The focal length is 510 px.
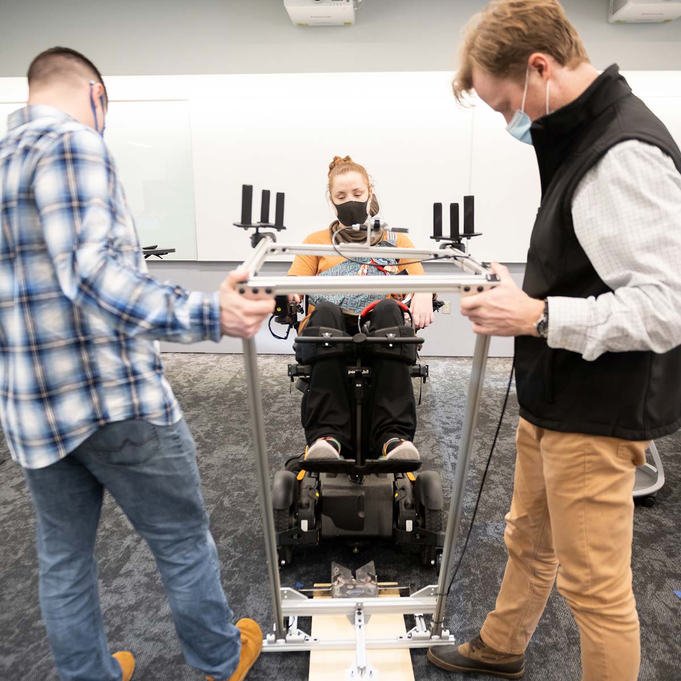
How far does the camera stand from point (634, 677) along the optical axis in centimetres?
97

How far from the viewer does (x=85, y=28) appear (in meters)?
3.75

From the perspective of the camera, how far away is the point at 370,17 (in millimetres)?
3621

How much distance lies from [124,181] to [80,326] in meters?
3.44

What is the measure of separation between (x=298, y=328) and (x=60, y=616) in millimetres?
1305

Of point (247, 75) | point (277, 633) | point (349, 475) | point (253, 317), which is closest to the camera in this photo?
point (253, 317)

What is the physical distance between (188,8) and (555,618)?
13.9ft

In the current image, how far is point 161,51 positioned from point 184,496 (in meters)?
3.78

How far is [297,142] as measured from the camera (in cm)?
376

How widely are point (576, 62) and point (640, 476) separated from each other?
1.85 meters

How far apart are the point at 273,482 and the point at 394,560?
0.50m

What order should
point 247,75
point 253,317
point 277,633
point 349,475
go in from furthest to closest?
point 247,75 → point 349,475 → point 277,633 → point 253,317

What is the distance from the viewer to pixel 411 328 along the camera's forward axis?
171 centimetres

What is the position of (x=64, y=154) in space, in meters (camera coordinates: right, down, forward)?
(-0.43, -0.29, 0.81)

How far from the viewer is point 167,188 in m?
3.91

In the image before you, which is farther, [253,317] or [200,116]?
[200,116]

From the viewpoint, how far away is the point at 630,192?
0.77m

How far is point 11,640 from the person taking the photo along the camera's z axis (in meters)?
1.44

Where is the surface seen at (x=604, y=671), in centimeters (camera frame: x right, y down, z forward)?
(50, 62, 97)

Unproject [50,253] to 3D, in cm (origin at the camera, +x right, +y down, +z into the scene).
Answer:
(-46, -14, 82)

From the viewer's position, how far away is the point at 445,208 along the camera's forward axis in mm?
3889

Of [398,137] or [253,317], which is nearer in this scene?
[253,317]

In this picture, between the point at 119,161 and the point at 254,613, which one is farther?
the point at 119,161
